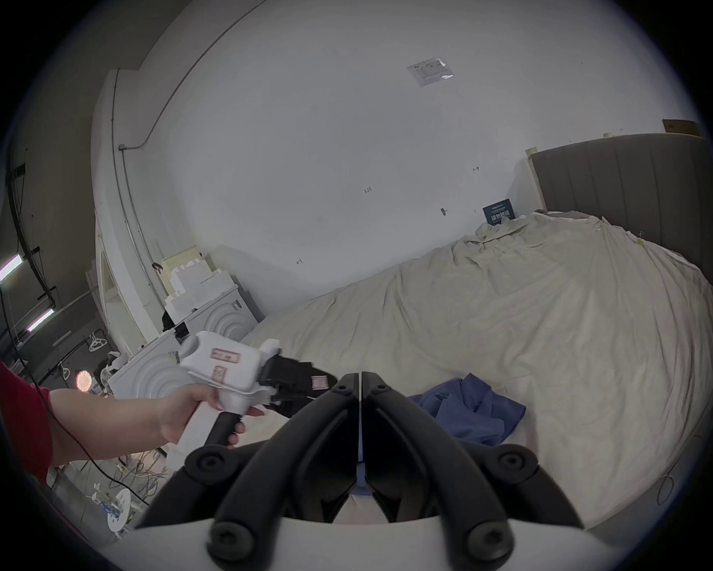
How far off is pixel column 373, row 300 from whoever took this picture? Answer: 0.876 m
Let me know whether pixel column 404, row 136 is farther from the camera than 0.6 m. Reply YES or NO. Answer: YES
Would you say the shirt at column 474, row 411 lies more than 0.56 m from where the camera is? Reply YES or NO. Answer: NO
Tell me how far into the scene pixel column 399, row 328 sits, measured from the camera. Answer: 0.584 m
